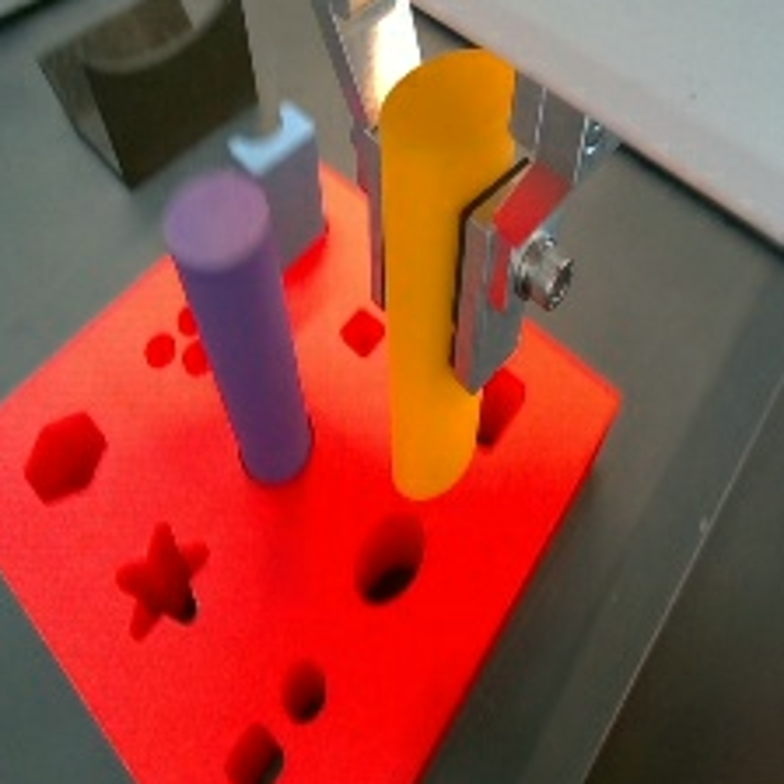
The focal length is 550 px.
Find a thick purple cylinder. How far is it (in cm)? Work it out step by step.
Position in the image: (218, 236)
Edges: (203, 341), (286, 313)
Apparent size = sqrt((286 - 203)^2 + (341 - 313)^2) = 88 px
True size ≈ 2.9 cm
Depth = focal length * true size / apparent size = 550 * 2.9 / 88 = 18.1 cm
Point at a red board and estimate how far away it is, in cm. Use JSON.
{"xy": [278, 670], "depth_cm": 21.3}
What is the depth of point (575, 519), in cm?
29.5
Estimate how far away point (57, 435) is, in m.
0.261
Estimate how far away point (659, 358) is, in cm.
34.3
